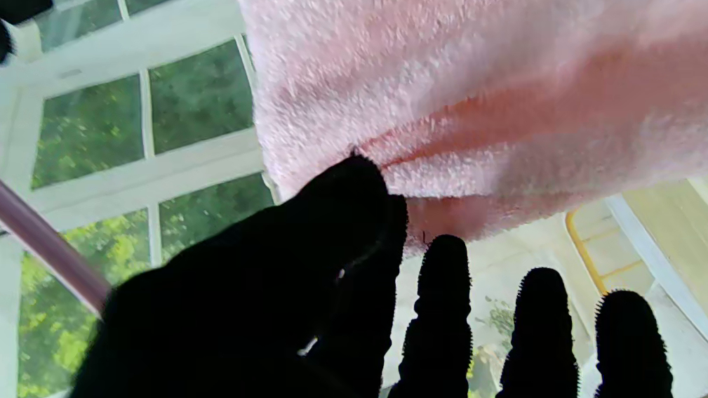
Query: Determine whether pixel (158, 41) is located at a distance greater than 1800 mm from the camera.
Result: Nope
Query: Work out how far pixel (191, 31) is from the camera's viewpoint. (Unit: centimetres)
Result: Roughly 75.4 cm from the viewpoint.
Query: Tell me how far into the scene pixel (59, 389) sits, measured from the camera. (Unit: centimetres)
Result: 47.2 cm.
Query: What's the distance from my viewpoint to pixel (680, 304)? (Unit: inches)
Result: Maybe 16.3 in.
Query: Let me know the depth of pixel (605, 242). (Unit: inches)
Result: Close to 20.2 in.
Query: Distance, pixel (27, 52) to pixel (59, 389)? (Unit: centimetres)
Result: Roughly 64.8 cm in a straight line.
